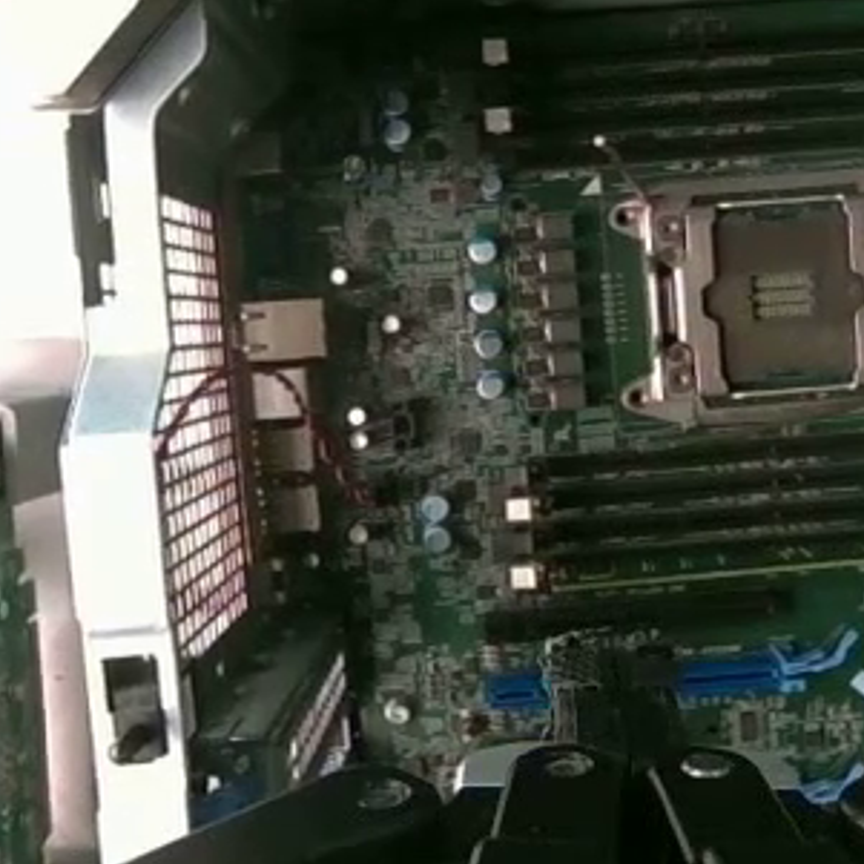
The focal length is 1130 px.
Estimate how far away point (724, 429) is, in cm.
35.1
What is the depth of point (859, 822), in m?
0.101
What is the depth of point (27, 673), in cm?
34.4
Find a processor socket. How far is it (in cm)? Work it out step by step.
Position in the image: (785, 276)
Opposite edges: (771, 176), (787, 419)
Apparent span = sqrt((787 - 771)^2 + (419 - 176)^2) = 244 px
Real span ≈ 7.5 cm
Depth = focal length * real span / apparent span = 1130 * 7.5 / 244 = 34.7 cm
